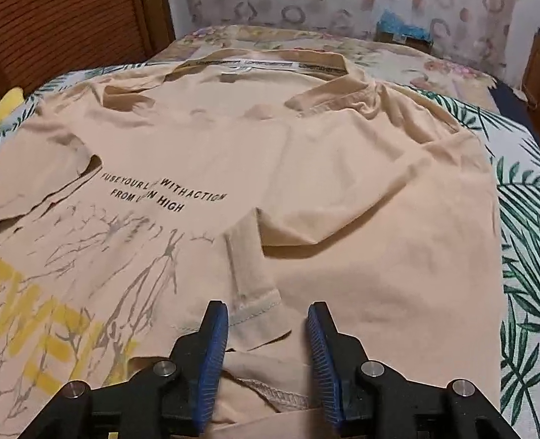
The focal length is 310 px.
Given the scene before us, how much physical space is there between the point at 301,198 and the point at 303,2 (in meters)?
1.97

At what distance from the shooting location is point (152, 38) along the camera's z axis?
3.637 feet

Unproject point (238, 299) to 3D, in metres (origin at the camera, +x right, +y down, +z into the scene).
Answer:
(-0.014, 0.035, 0.131)

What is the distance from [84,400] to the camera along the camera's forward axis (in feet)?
0.20

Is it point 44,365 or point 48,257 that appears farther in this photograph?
point 48,257

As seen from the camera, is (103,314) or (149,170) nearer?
(103,314)

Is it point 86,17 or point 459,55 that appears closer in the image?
point 86,17

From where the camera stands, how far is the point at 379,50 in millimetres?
1059

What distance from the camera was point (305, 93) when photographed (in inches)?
9.24

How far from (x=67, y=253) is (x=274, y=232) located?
0.13 meters

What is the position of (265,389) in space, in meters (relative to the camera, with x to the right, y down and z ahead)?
(-0.002, 0.063, 0.102)

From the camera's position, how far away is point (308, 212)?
0.502 ft

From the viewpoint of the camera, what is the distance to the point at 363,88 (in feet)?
0.75

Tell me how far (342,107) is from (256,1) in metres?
1.96

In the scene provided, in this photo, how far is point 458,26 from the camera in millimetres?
1328

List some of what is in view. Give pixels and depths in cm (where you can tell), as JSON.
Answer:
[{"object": "yellow plush toy", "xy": [3, 102]}, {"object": "peach T-shirt", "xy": [369, 193], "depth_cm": 16.1}]

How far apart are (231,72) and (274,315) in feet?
0.80

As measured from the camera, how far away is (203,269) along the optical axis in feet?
0.47
